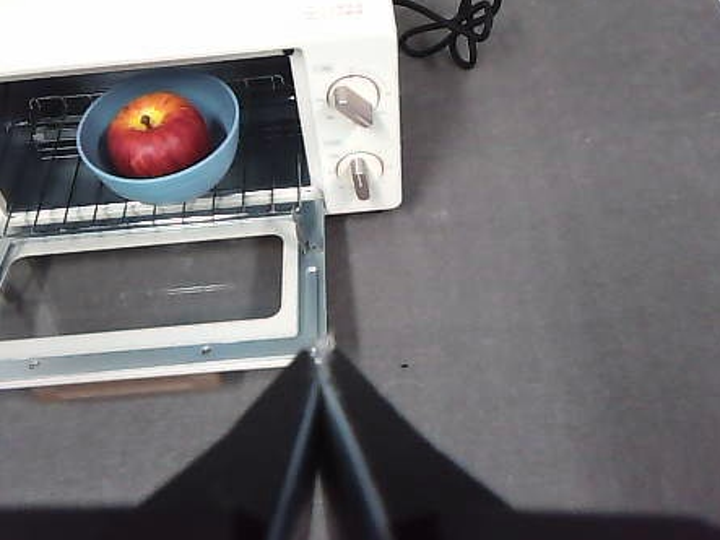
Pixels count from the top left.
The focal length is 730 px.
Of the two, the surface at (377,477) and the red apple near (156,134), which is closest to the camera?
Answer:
the surface at (377,477)
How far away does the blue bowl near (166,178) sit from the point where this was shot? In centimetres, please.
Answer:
49.6 cm
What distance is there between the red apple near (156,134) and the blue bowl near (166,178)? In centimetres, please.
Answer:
3.8 cm
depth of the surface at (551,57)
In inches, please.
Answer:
29.8 in
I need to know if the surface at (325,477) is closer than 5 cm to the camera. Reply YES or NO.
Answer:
NO
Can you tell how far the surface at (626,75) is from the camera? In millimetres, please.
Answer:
735 mm
